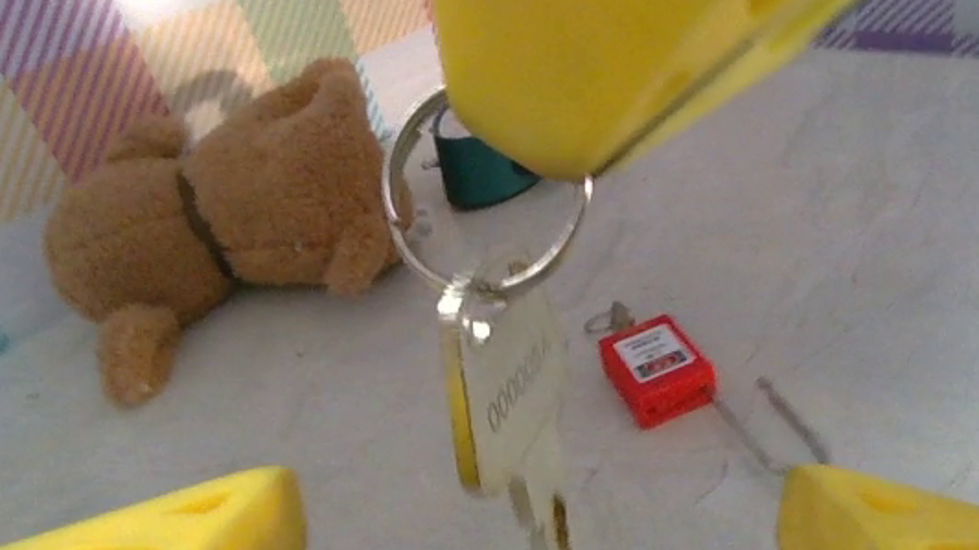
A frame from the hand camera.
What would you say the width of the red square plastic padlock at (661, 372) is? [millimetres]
40 millimetres.
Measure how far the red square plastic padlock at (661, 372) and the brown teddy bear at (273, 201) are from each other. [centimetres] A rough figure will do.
25 centimetres.
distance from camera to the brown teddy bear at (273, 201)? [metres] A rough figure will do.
0.43 metres.
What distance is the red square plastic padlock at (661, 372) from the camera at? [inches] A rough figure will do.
13 inches.
